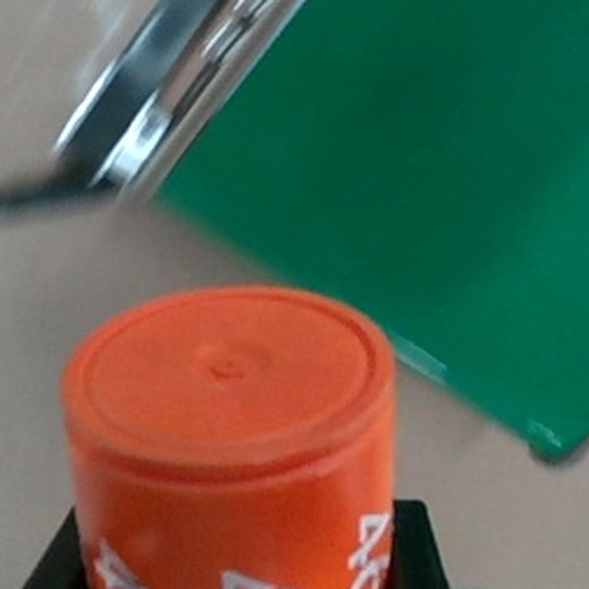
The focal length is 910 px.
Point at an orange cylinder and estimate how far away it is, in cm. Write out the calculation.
Location: (230, 412)
Endpoints: (78, 522), (391, 522)
Size in pixels = 391 - 78 = 313 px
Actual size: about 4.2 cm
Distance = focal length * actual size / size in pixels = 910 * 4.2 / 313 = 12.2 cm
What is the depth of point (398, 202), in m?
0.239
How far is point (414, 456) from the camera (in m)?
0.350
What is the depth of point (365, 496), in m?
0.117
